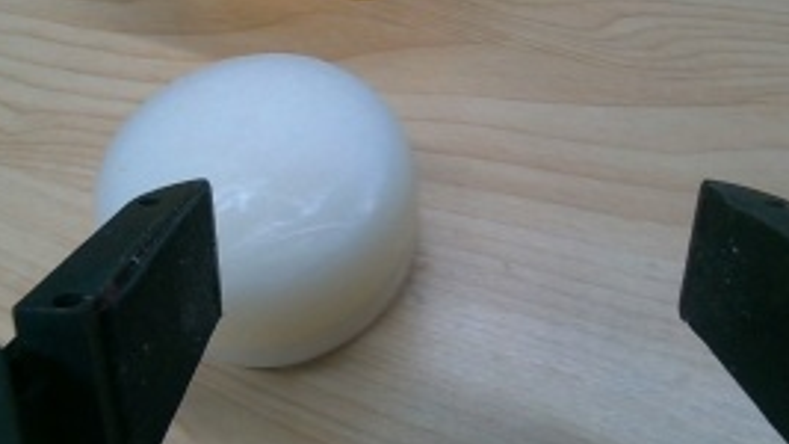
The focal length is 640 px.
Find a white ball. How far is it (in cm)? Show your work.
Pixel: (270, 125)
Opposite edges: (177, 81), (370, 321)
Apparent size = √((370 − 177)² + (321 − 81)²) = 308 px
Real size ≈ 6.6 cm
Depth = focal length × real size / apparent size = 640 × 6.6 / 308 = 13.7 cm
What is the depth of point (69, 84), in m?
0.198
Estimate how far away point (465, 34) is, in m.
0.199
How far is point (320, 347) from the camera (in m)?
0.132
